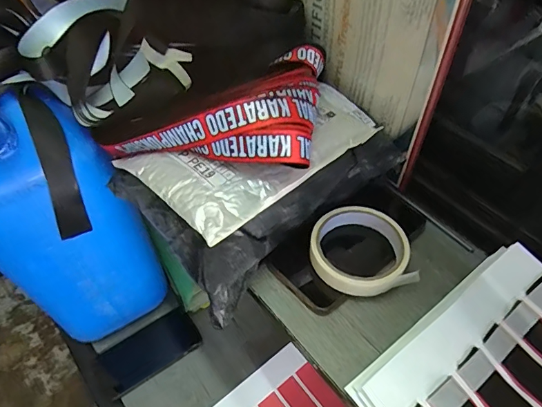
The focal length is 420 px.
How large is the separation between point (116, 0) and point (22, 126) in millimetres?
177

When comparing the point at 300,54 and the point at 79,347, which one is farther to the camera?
the point at 79,347

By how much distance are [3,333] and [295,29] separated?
63.90 inches

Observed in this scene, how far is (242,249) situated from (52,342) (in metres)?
1.462

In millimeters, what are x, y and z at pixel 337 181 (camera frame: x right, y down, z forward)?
(65, -21, 412)

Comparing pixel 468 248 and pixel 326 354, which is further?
pixel 468 248

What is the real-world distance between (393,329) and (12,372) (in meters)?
1.549

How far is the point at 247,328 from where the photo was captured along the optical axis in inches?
26.03

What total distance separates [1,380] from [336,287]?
1.538 m

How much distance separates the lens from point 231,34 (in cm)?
43.9

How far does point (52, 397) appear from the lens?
4.485 feet

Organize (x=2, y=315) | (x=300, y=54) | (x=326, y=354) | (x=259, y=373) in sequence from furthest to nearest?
1. (x=2, y=315)
2. (x=259, y=373)
3. (x=300, y=54)
4. (x=326, y=354)

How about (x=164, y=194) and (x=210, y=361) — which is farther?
(x=210, y=361)

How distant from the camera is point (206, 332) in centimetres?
67.2

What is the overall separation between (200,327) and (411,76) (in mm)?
487

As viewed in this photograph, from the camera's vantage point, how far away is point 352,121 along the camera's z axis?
41.0 centimetres

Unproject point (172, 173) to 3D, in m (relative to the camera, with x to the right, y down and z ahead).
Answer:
(-0.083, -0.025, 0.357)

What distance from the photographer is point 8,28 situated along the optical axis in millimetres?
466

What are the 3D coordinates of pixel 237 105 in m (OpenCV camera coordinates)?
(-0.026, -0.075, 0.324)

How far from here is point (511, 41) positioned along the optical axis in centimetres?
46.7

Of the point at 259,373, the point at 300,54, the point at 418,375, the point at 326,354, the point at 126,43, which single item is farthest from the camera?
the point at 259,373

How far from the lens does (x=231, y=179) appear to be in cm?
34.8

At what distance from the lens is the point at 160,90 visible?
0.425 metres
